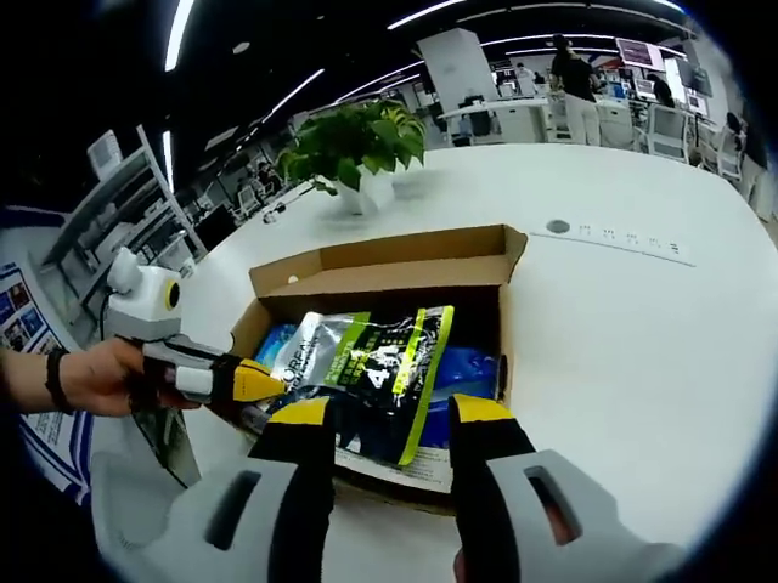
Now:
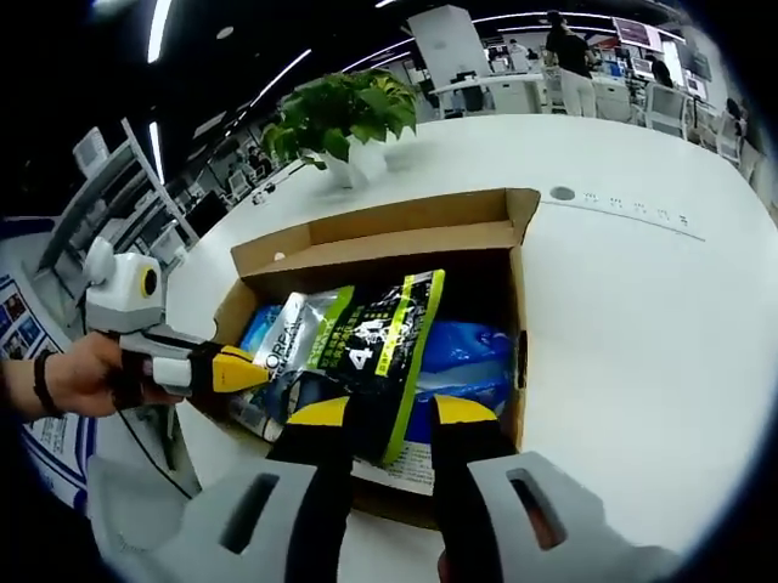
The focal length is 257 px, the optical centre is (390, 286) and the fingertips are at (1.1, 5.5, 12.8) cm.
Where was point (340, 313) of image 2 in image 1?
[358, 337]
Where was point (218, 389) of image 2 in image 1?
[237, 398]
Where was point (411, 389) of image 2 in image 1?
[425, 405]
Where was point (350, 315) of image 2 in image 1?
[368, 339]
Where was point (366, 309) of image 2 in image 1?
[382, 335]
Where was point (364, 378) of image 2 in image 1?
[382, 395]
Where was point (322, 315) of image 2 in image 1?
[339, 336]
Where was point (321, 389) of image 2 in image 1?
[341, 403]
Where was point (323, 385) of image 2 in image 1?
[343, 399]
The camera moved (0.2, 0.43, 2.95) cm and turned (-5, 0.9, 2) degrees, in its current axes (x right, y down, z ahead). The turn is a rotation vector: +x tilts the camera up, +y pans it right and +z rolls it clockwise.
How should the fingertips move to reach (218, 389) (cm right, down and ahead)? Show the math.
Same point in image 1: (237, 398)
Lens distortion: too large to triangulate
Estimated depth ≈ 15.0 cm
Right of the camera ≈ -12.9 cm
Down from the camera ≈ 7.7 cm
Offset = (right, down, depth) - fingertips = (-12.9, 7.7, 15.0) - (1.1, 5.5, 12.8) = (-14.0, 2.2, 2.2) cm
Between the fingers? no
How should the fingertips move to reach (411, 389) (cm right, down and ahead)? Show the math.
Same point in image 1: (425, 405)
Lens distortion: too large to triangulate
Estimated depth ≈ 12.6 cm
Right of the camera ≈ 1.1 cm
Down from the camera ≈ 5.3 cm
Offset = (right, down, depth) - fingertips = (1.1, 5.3, 12.6) - (1.1, 5.5, 12.8) = (0.0, -0.2, -0.2) cm
Between the fingers? yes
